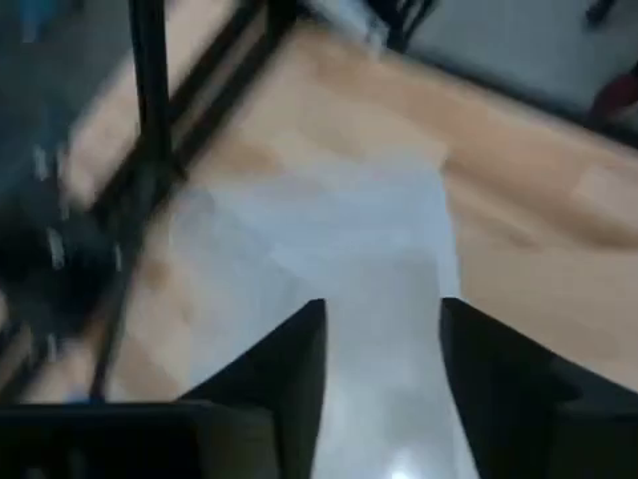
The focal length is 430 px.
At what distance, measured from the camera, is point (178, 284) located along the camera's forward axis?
0.427 meters

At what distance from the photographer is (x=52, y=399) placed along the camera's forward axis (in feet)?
1.446

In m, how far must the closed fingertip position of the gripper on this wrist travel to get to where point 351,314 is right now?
0.219

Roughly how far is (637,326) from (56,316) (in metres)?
0.485

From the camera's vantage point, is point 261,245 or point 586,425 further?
point 261,245

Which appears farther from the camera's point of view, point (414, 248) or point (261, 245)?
point (261, 245)

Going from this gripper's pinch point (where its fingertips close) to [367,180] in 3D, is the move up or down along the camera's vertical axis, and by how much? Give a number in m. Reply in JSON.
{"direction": "up", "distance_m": 0.073}

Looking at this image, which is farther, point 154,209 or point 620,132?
point 154,209

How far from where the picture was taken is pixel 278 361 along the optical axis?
7.2 centimetres

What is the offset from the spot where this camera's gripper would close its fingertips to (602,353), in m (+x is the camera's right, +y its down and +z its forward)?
(0.153, 0.048, 0.136)

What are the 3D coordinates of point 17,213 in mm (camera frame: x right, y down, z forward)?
(-257, -22, 380)

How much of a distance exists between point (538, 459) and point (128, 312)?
0.443 meters

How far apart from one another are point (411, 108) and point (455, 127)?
0.046 meters

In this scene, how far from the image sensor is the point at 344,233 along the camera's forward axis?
1.234 feet

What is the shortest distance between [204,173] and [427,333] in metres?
0.287

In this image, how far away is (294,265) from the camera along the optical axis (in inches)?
15.16

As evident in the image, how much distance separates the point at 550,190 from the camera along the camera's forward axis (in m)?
0.324

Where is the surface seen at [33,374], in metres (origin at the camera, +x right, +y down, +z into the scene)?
(-0.291, 0.138, 0.451)

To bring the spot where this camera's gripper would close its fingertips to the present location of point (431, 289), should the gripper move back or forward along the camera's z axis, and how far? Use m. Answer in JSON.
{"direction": "forward", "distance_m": 0.200}

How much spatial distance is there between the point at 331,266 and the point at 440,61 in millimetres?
217

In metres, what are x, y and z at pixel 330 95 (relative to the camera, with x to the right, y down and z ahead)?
(0.012, -0.144, 0.431)

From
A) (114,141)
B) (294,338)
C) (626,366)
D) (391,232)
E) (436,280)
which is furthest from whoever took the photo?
(114,141)

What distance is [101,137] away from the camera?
54.0 centimetres

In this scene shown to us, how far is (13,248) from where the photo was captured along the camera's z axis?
14.91 inches

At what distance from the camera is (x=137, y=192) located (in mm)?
455

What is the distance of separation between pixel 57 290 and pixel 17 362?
0.346 feet

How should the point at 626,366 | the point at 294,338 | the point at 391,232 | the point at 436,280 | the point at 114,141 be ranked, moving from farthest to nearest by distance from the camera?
1. the point at 114,141
2. the point at 391,232
3. the point at 436,280
4. the point at 626,366
5. the point at 294,338
